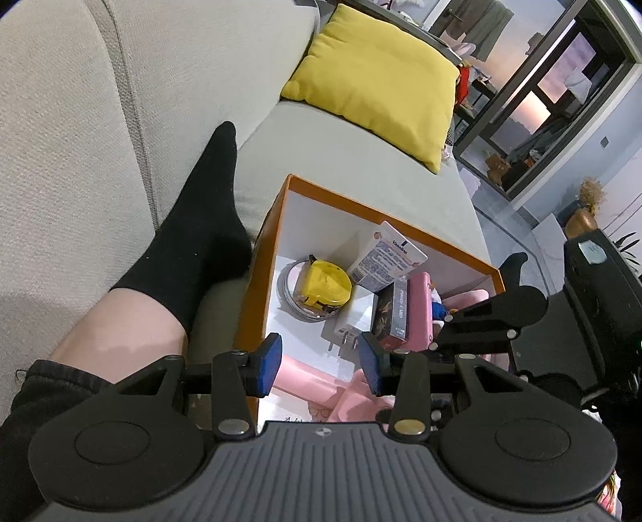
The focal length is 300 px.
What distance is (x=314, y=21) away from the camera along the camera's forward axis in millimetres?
663

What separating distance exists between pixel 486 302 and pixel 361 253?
0.161 meters

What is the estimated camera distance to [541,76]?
7.460 feet

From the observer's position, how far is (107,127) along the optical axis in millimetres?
165

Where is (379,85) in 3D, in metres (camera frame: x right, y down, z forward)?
(0.138, -0.460, 0.644)

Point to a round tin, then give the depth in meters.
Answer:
(290, 289), 0.324 meters

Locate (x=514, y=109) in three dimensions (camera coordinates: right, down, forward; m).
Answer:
(2.322, -1.937, 2.715)

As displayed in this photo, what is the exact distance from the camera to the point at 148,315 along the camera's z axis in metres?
0.195

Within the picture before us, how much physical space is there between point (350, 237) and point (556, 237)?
268.6cm

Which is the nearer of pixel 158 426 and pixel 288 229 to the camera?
pixel 158 426

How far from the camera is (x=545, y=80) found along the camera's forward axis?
2307 mm

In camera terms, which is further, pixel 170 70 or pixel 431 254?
pixel 431 254

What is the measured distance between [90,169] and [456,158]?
2741 millimetres

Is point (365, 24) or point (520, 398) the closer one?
point (520, 398)

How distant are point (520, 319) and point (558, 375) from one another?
0.185ft

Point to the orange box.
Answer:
(263, 245)

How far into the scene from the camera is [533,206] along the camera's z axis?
233.9 centimetres

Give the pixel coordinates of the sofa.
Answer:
(361, 177)

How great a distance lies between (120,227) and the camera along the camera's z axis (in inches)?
8.24

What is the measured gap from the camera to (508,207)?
2.377m
